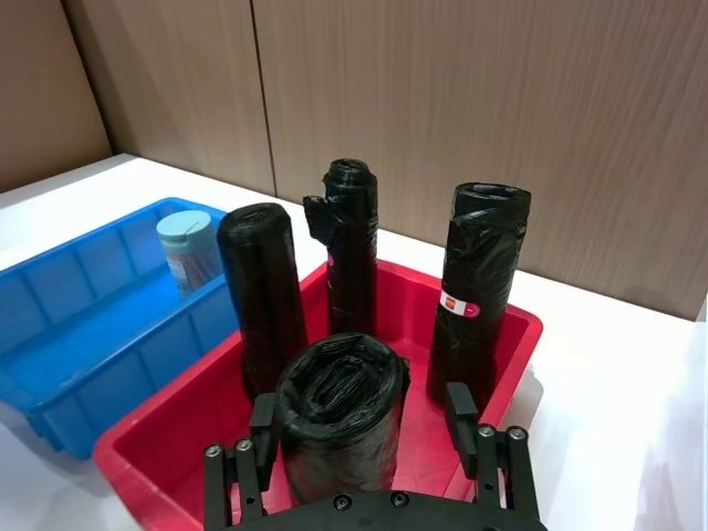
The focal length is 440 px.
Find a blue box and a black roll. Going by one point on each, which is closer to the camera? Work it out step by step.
Blue box: pixel (100, 329), depth: about 41.1 cm
Black roll: pixel (340, 397), depth: about 14.5 cm
Compare the depths: 14.5 < 41.1
Closer: black roll
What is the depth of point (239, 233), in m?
0.23
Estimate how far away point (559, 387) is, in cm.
34.8
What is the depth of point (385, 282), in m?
0.37
